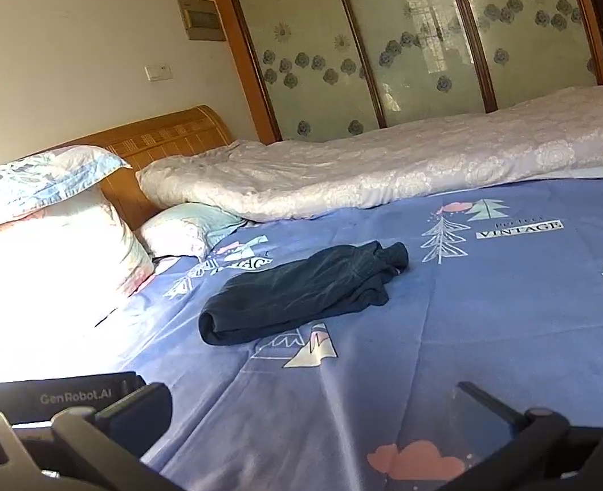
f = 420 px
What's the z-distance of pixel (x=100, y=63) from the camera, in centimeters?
Roughly 151.3 cm from the viewpoint.
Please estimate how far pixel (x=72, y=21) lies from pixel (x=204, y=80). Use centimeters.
Around 90.5 cm.
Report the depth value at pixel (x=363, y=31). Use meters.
The depth is 2.227 m.
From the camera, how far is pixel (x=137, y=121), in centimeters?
Roughly 169.7 cm from the viewpoint.
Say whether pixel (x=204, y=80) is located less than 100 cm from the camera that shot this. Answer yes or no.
no
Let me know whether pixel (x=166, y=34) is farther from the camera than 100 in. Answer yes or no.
no
